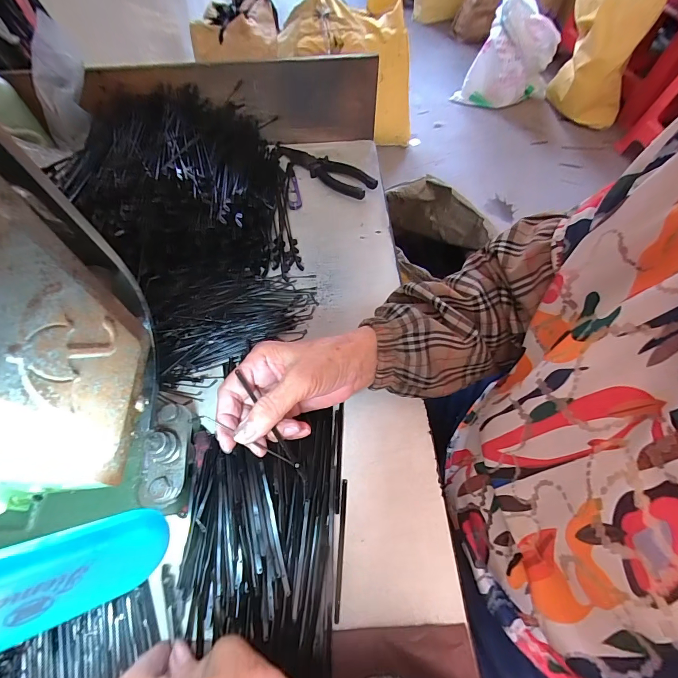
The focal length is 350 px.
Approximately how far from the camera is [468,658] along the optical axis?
24.8 cm

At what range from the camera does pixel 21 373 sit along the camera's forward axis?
0.387 ft

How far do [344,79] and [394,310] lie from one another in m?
0.40

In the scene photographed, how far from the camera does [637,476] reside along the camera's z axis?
19.5 cm

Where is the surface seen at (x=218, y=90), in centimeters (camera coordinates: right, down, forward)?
(-17.8, -36.7, 51.5)

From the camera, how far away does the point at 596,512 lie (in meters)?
0.21

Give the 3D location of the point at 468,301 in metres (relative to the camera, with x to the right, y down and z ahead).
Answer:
(0.118, -0.034, 0.315)

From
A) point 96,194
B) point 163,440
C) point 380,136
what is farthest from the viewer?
point 380,136

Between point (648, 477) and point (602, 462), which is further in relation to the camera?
point (602, 462)

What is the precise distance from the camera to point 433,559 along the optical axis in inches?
10.93

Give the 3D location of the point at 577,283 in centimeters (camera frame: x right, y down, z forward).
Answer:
(17.2, -4.0, 25.1)

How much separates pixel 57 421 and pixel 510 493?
314mm

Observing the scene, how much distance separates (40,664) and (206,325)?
28.0 cm

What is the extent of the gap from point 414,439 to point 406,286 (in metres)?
0.15

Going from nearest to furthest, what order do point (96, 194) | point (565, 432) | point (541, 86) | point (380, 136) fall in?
point (565, 432) → point (96, 194) → point (380, 136) → point (541, 86)

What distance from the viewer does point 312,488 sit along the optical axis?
29.7 centimetres

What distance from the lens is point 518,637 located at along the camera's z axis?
32.7cm

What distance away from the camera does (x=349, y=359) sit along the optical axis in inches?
11.27

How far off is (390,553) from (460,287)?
0.788ft

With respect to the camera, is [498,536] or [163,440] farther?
[498,536]

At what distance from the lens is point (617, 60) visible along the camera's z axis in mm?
1815

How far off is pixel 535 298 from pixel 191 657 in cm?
37.1

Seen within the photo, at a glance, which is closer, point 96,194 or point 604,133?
point 96,194
